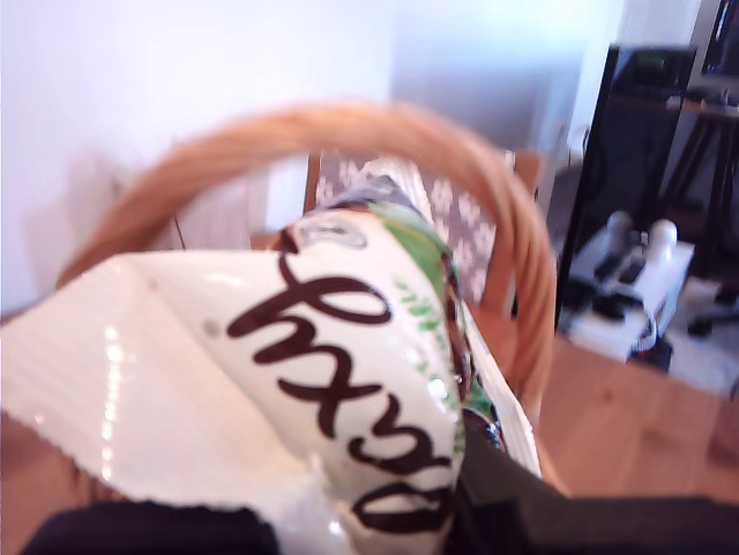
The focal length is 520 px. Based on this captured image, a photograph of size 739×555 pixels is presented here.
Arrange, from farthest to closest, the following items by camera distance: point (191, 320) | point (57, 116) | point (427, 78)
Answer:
point (427, 78) > point (57, 116) > point (191, 320)

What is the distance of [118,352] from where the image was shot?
64 millimetres

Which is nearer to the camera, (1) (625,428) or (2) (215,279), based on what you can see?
(2) (215,279)

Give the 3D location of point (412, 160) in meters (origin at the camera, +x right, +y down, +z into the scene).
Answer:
(0.009, -0.033, 0.139)

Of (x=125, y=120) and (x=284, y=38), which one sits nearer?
(x=125, y=120)

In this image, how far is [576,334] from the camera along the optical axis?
1237 mm

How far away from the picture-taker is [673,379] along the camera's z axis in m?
0.48

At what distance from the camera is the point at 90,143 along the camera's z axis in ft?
1.82

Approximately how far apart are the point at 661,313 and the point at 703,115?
1450 millimetres

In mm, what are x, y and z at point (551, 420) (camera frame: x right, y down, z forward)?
(141, 111, 425)

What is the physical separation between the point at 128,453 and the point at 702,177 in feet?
9.82

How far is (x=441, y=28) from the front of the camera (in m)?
1.00

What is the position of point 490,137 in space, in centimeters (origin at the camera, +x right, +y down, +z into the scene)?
(28.4, -37.0, 132.0)

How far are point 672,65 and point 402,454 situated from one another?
1202 mm

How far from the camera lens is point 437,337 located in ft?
0.26

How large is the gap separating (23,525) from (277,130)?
1.060 ft

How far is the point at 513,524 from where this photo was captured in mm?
59

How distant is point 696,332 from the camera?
7.115 ft

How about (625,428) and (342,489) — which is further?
(625,428)

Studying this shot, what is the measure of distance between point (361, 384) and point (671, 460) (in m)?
0.41

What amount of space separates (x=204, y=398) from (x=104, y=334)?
0.048 feet

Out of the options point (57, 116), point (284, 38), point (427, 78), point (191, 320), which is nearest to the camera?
point (191, 320)

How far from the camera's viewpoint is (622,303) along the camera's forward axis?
4.548ft
